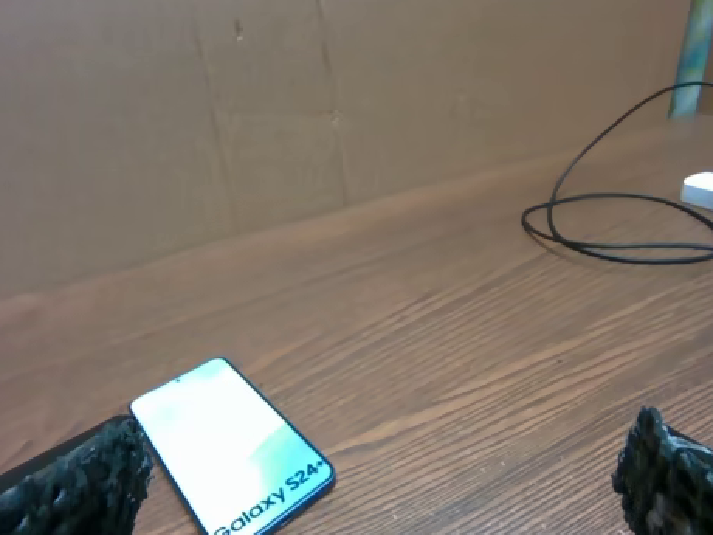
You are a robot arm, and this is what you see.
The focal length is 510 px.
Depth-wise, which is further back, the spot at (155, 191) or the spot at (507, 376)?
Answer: the spot at (155, 191)
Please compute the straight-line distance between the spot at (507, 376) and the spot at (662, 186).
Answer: approx. 43.6 centimetres
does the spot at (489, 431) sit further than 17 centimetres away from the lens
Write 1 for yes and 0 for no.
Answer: 1
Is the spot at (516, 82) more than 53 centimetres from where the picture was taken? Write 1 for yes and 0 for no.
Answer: 1
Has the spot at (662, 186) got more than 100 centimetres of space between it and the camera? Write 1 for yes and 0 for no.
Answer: 0
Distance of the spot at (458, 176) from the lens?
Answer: approx. 73.5 centimetres
